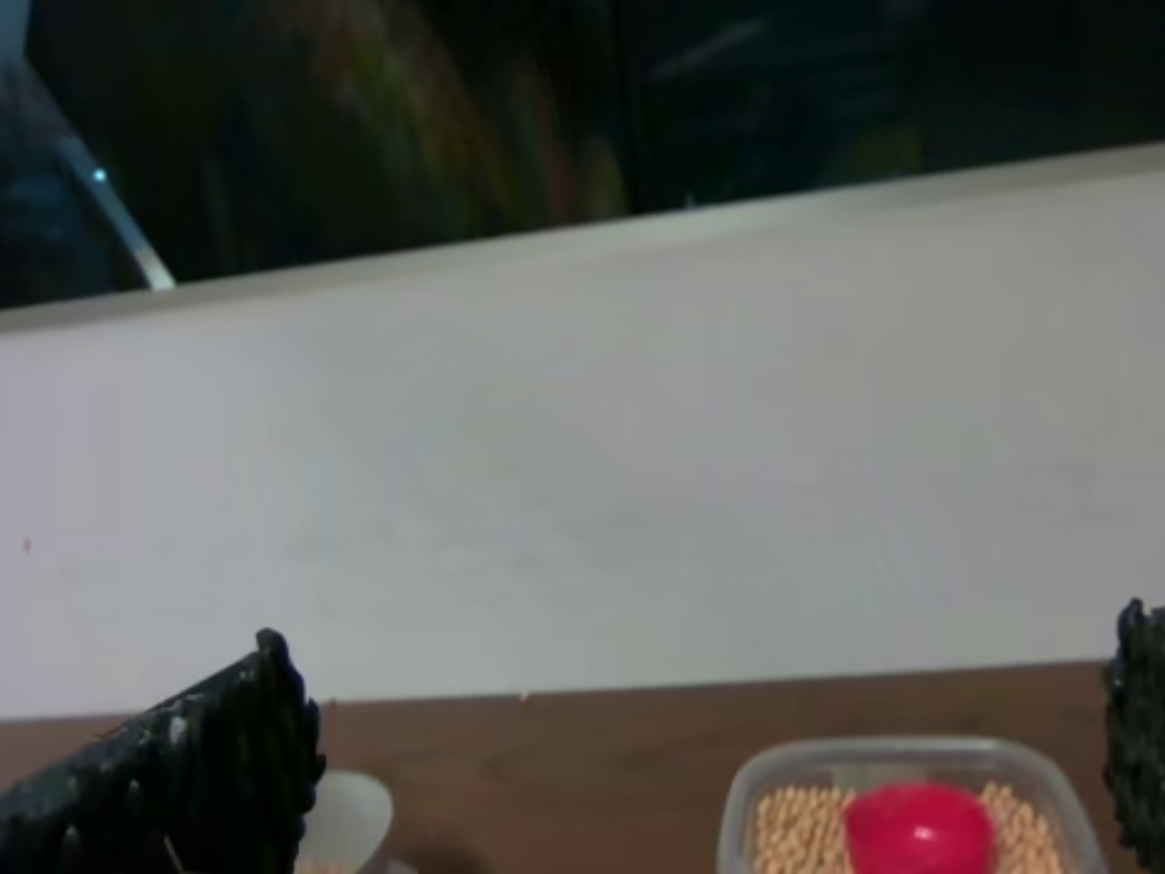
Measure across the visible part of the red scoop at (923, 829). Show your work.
Real size ≈ 6.3 cm
Edge pixels: (847, 829), (991, 829)
Apparent size = 991 - 847 = 144 px
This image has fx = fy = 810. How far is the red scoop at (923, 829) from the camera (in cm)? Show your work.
Distance from the camera = focal length × real size / apparent size = 810 × 6.3 / 144 = 35.4 cm
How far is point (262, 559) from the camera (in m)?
0.695
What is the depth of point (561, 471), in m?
0.649
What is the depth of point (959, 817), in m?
0.362
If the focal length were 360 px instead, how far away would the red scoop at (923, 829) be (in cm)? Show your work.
Distance from the camera = focal length × real size / apparent size = 360 × 6.3 / 144 = 15.8 cm
